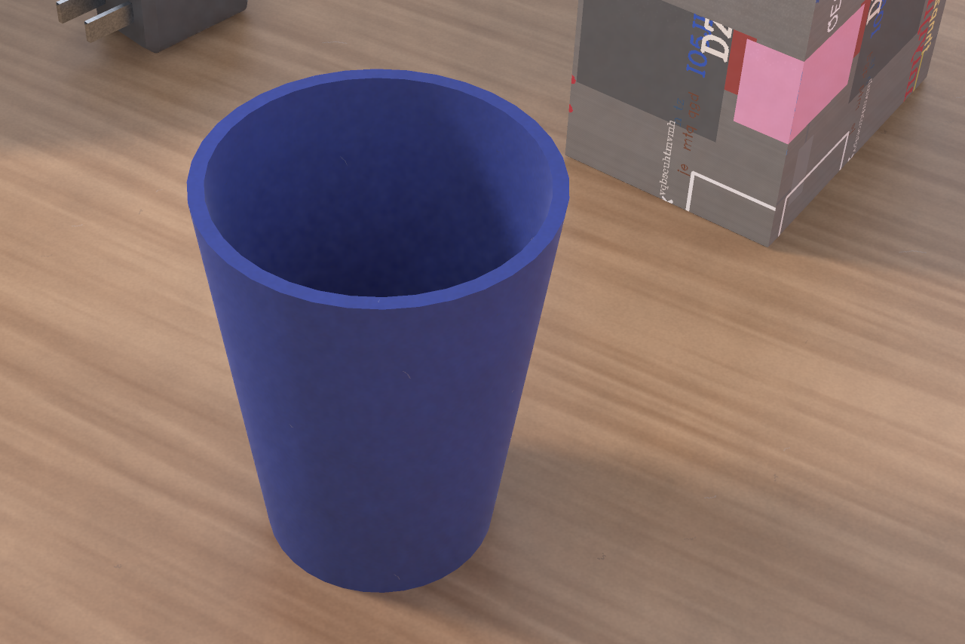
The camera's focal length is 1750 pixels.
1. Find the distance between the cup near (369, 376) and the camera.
30.2 cm
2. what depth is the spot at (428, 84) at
33.5 cm
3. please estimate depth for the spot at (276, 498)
34.7 cm
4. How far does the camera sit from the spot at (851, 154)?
46.4 cm
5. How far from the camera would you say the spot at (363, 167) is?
34.7 cm
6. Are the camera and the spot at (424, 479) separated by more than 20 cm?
yes
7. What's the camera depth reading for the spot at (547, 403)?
39.7 cm
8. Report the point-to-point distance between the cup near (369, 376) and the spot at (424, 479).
3.4 cm
